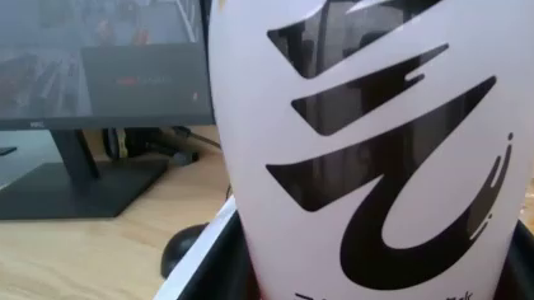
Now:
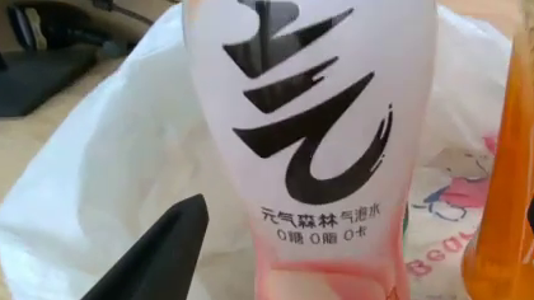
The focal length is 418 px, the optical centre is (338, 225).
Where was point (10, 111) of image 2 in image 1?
[104, 213]
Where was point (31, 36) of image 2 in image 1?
[116, 147]
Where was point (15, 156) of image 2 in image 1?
[111, 252]
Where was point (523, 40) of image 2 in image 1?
hidden
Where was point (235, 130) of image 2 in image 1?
moved
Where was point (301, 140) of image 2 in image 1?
moved
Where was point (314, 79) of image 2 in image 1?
moved
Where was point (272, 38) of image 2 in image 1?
moved
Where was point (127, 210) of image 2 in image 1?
out of view
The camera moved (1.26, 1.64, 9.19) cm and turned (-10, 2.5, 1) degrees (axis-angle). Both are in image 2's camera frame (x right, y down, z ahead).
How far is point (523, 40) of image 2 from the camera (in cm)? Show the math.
In image 1: hidden, so can't triangulate
Depth by eye ≈ 13.3 cm
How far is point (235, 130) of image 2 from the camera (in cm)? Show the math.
In image 1: it moved, so can't triangulate
Depth by eye ≈ 9.3 cm
